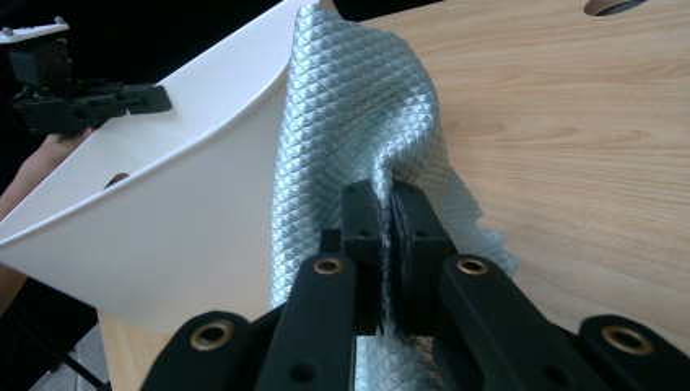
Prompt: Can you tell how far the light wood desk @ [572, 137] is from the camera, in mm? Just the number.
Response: 232

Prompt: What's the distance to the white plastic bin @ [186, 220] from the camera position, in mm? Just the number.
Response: 207

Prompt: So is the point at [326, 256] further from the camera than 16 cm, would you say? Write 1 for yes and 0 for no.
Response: 0

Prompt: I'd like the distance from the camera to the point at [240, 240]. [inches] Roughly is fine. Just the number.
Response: 9

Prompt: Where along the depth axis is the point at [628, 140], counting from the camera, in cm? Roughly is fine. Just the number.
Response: 21

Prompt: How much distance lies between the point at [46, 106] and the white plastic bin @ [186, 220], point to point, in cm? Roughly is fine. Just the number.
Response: 23

